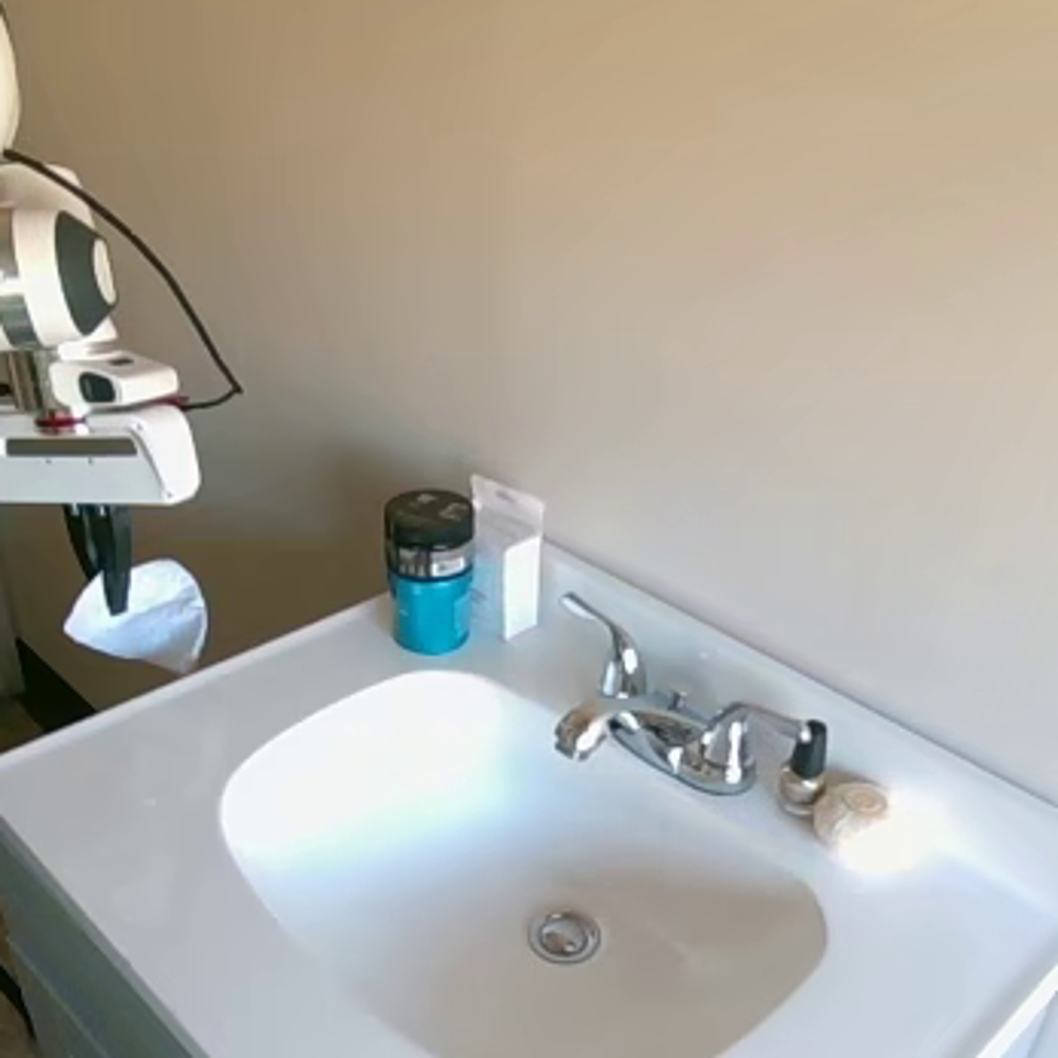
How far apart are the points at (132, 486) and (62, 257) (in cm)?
19.1
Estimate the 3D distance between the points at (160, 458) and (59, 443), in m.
0.105
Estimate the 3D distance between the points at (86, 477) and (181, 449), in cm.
8.7
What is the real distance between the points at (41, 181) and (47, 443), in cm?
20.3
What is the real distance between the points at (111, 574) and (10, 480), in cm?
11.4
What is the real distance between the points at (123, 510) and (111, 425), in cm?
8.5
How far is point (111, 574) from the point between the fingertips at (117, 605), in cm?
3.5
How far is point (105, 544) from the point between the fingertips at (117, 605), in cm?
6.0
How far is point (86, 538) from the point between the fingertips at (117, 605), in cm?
6.3
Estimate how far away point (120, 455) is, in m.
0.929
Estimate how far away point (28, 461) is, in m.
0.970
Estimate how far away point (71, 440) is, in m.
0.947
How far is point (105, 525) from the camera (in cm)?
97.1
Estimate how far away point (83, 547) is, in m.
0.989
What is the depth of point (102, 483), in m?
0.946
